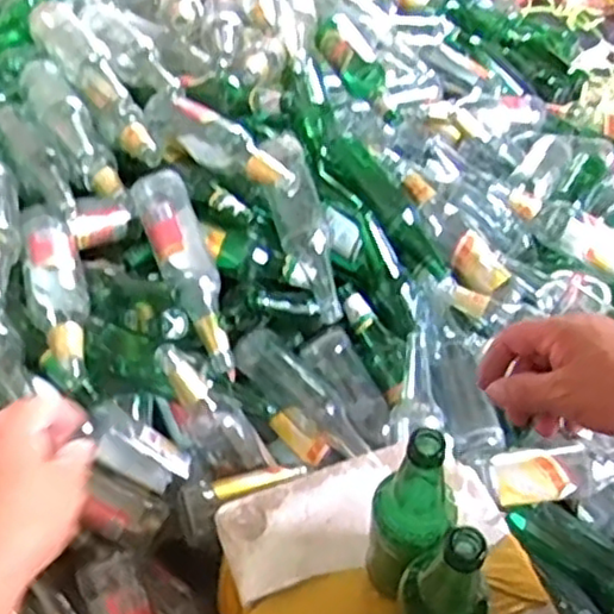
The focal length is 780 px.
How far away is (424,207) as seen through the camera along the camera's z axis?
1151mm

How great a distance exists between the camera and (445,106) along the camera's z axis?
4.170 feet

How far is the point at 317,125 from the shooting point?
1.15 meters

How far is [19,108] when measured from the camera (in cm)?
110.8

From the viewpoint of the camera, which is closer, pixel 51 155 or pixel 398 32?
pixel 51 155

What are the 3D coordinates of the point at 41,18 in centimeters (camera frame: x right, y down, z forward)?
(-38.7, -41.9, 114.7)

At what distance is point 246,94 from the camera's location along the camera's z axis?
1.11 m

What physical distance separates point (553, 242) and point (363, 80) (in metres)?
0.39

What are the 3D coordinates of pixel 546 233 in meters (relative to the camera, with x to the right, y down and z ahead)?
(0.346, -0.105, 1.122)

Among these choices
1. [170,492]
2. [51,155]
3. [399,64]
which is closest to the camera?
[170,492]

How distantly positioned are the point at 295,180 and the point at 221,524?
0.47 m

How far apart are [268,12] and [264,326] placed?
1.669 ft

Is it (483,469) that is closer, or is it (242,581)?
(242,581)

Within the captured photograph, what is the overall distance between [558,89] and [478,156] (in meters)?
0.37

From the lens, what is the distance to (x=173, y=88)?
1082 millimetres

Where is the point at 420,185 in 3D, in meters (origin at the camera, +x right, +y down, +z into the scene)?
(0.166, -0.177, 1.136)

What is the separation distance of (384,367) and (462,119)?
0.46 meters

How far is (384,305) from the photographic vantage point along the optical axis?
3.563 feet

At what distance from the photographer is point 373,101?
1.18 metres

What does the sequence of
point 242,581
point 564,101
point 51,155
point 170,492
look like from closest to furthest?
1. point 242,581
2. point 170,492
3. point 51,155
4. point 564,101

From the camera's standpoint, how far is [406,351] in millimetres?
1013

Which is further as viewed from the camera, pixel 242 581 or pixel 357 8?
pixel 357 8

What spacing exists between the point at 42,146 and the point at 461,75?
0.77m
